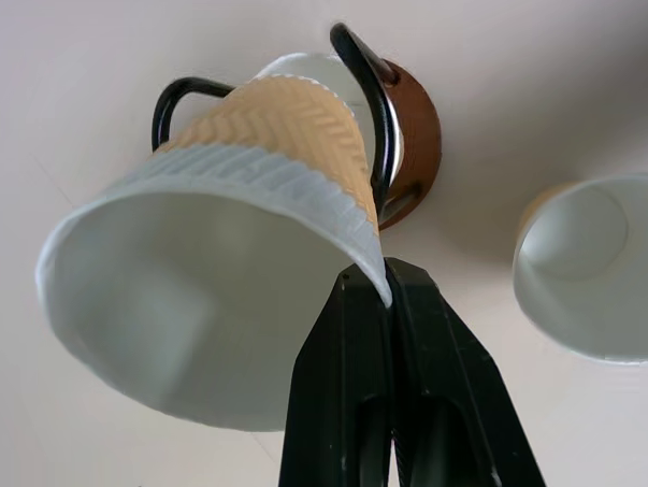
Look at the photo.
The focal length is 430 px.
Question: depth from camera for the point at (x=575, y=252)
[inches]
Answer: 9.1

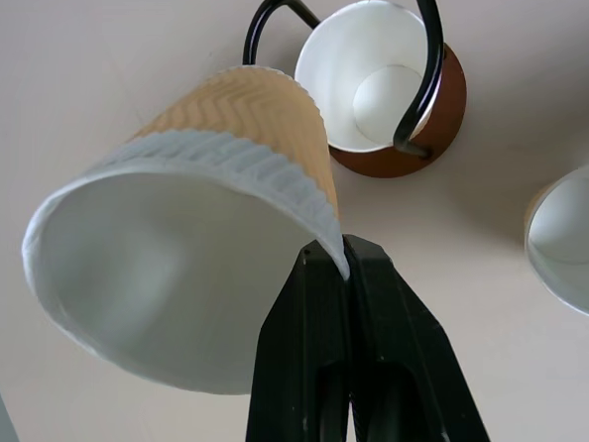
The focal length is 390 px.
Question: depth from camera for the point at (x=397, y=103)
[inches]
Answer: 10.2

